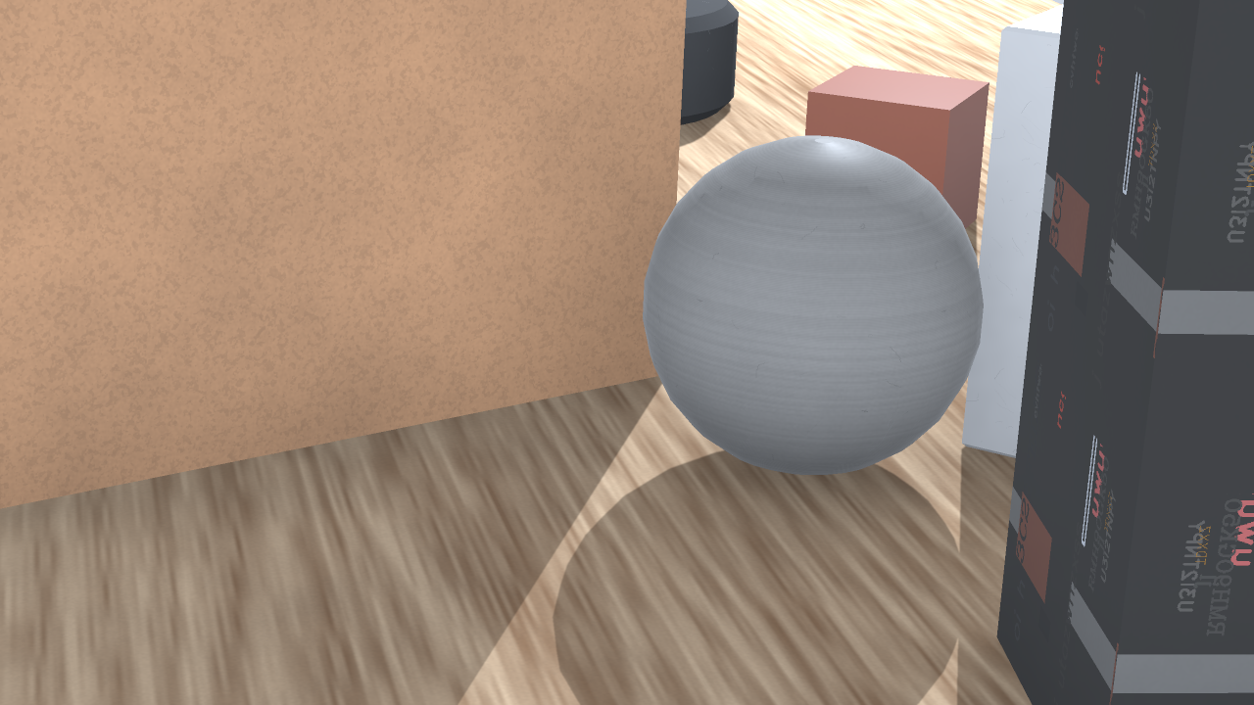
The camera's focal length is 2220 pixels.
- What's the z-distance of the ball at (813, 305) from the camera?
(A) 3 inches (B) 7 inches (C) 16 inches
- C
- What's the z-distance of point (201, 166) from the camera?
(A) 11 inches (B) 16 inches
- B
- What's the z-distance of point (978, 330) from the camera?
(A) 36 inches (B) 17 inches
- B
